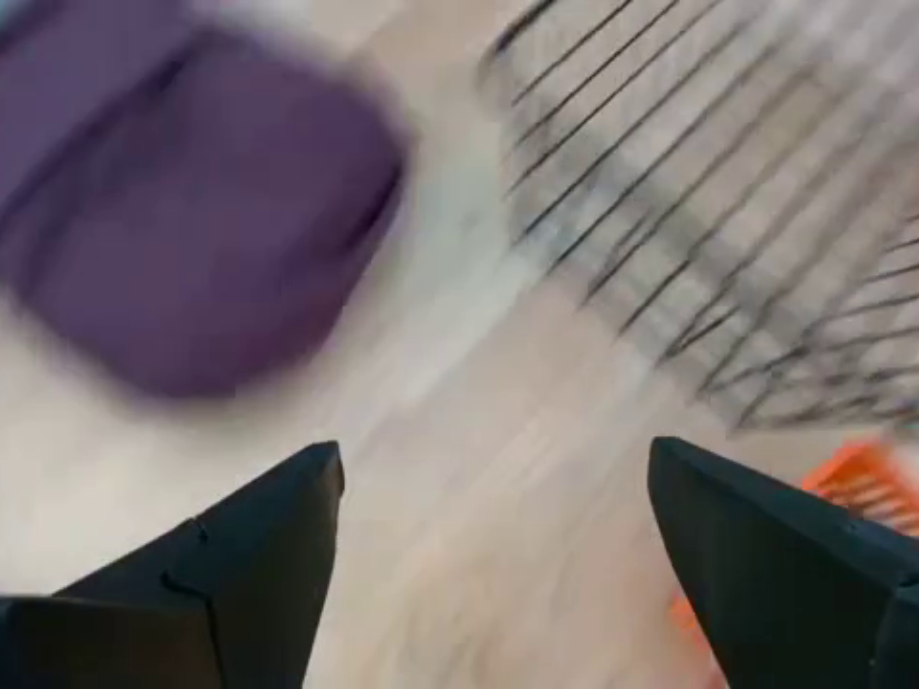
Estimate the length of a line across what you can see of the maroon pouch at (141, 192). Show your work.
True span ≈ 16.6 cm
Edge pixels: (48, 323), (253, 39)
Span in the image = √((253 − 48)² + (323 − 39)²) = 350 px
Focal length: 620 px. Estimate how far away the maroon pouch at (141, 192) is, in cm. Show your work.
Depth = focal length × true span / span in the image = 620 × 16.6 / 350 = 29.4 cm
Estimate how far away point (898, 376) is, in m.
0.345
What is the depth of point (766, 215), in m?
0.371
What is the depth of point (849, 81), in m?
0.405
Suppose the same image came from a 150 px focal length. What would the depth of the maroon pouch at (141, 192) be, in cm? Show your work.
Depth = focal length × true span / span in the image = 150 × 16.6 / 350 = 7.1 cm
